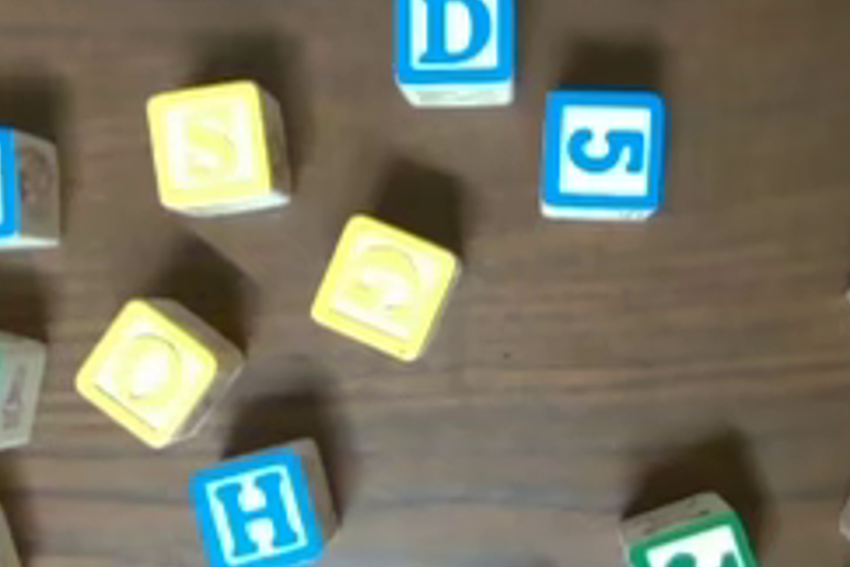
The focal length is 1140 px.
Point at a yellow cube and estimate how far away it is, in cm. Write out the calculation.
Position in the image: (215, 141)
Edge pixels: (151, 158), (283, 142)
Apparent size = √((283 - 151)² + (158 - 142)²) = 133 px
Actual size ≈ 3.5 cm
Distance = focal length · actual size / apparent size = 1140 · 3.5 / 133 = 30.0 cm
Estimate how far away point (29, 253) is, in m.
0.336
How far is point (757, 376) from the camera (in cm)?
31.9
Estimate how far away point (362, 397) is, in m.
0.329
